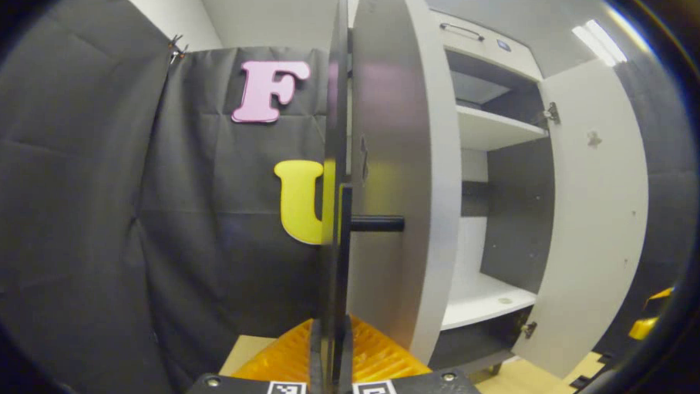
the surface at (x=184, y=112) range from camera = 51.4 cm
lens-to-surface at (x=220, y=207) distance = 52.3 cm
measured depth of the surface at (x=223, y=172) = 52.4 cm
estimated depth of the surface at (x=187, y=186) = 51.8 cm
the surface at (x=186, y=260) camera distance = 51.8 cm
depth at the surface at (x=255, y=230) = 53.1 cm
